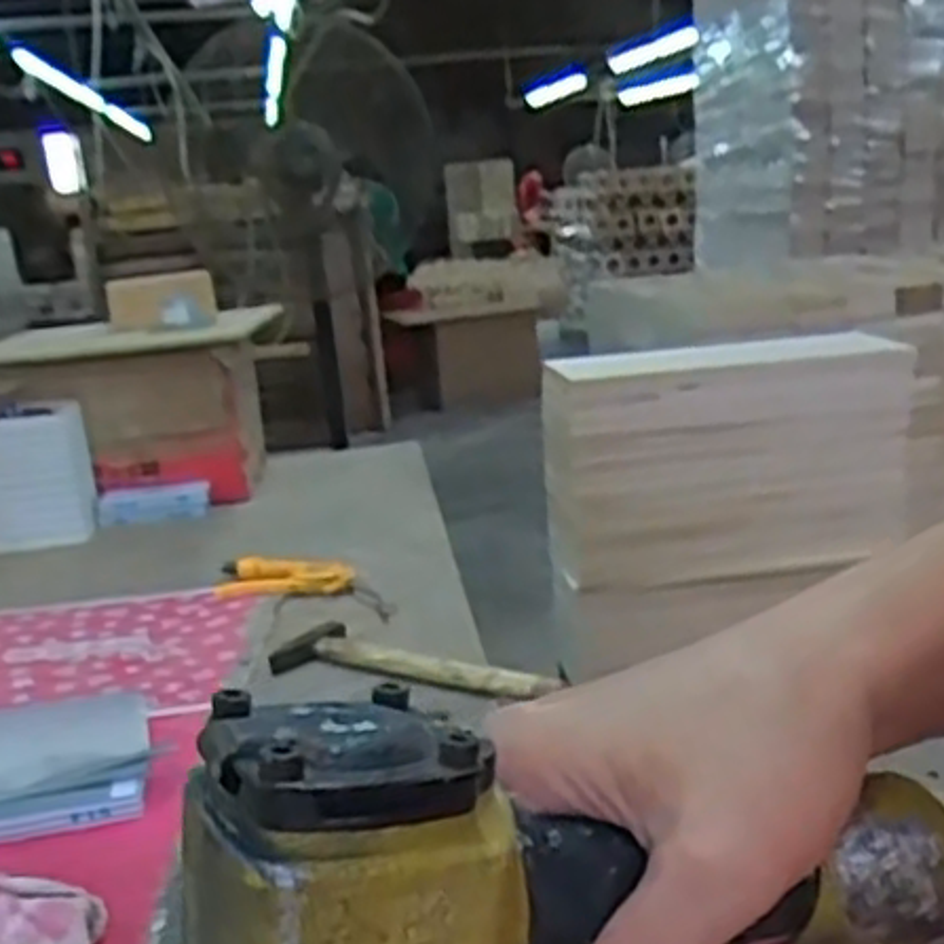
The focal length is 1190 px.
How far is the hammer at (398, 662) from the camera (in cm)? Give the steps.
Opposite edges: (269, 654), (565, 686)
Real span parallel to the image plane ~ 21.9 cm
Apparent span = sqrt((565 - 269)**2 + (686 - 654)**2) = 298 px
Depth = focal length * real span / apparent span = 1190 * 21.9 / 298 = 87.5 cm
